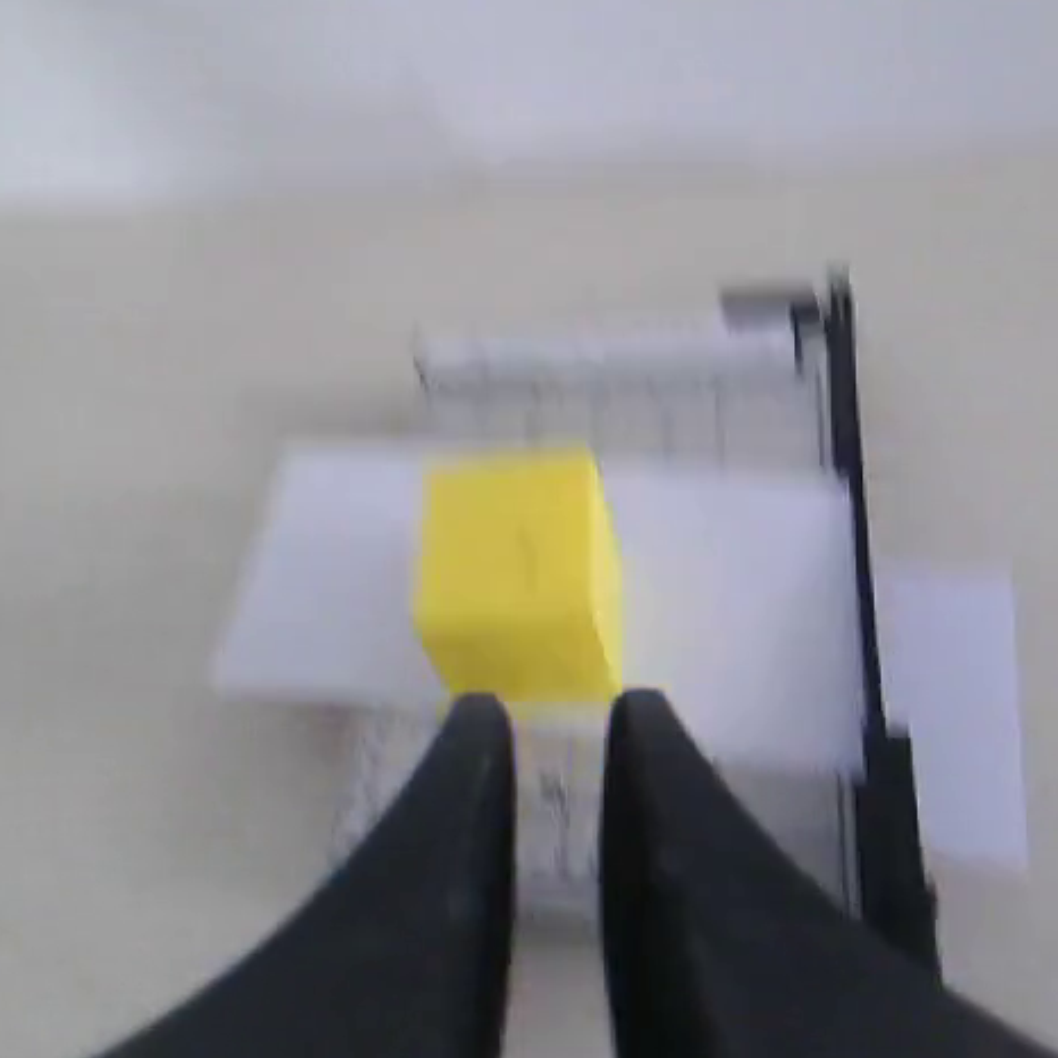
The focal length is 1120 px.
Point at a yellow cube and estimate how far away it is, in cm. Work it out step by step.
Location: (518, 582)
Edge pixels: (517, 452), (517, 702)
Apparent span = 702 - 452 = 250 px
Actual span ≈ 8.9 cm
Depth = focal length * actual span / apparent span = 1120 * 8.9 / 250 = 39.9 cm
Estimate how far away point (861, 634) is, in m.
0.396
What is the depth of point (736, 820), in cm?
9.0
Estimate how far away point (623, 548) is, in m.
0.434
